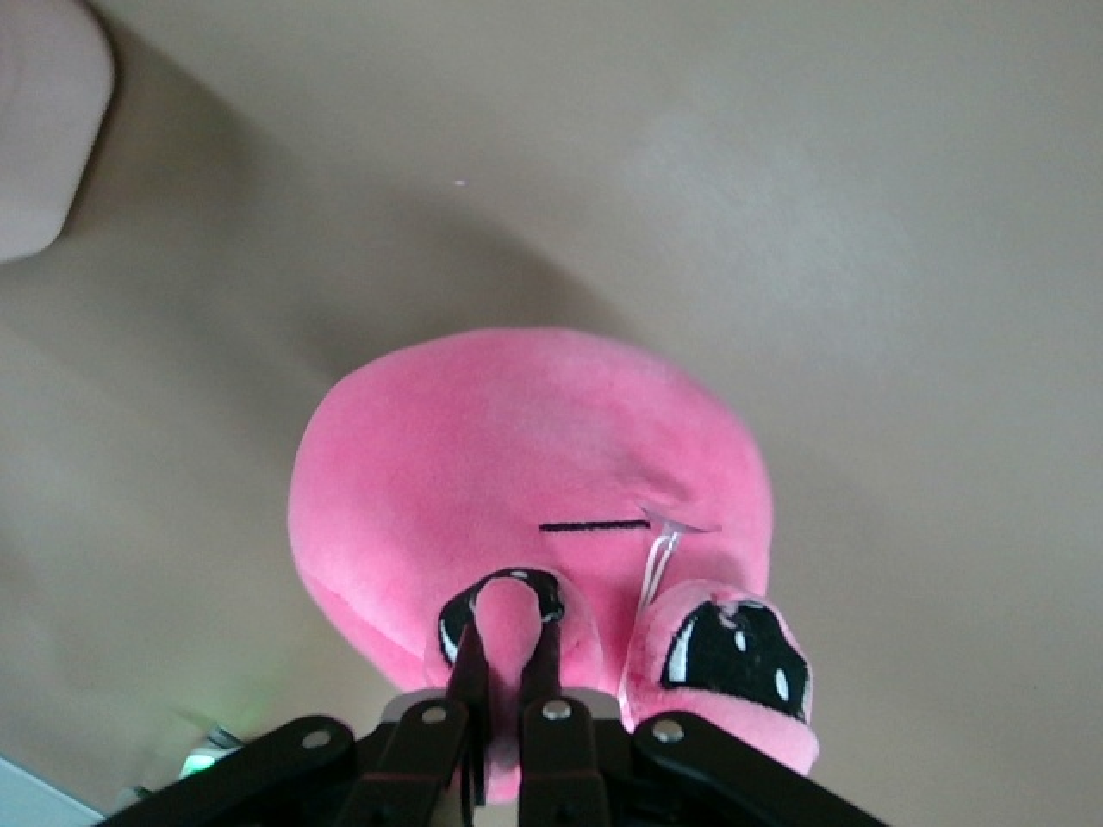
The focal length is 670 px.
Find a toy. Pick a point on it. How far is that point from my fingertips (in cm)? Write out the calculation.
Where the fingertips would meet: pixel (511, 659), depth ≈ 16.4 cm
Toy: pixel (500, 481), depth ≈ 22.3 cm
Ahead = object depth - fingertip depth = 22.3 - 16.4 = 5.9 cm
Right of the fingertips ≈ -0.8 cm
Down from the fingertips ≈ -3.8 cm
Total distance = √(ahead² + right² + down²) = √(5.9² + (-0.8)² + (-3.8)²) = 7.1 cm
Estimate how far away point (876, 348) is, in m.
0.471
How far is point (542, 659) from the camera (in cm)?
14.0
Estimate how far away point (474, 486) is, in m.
0.222
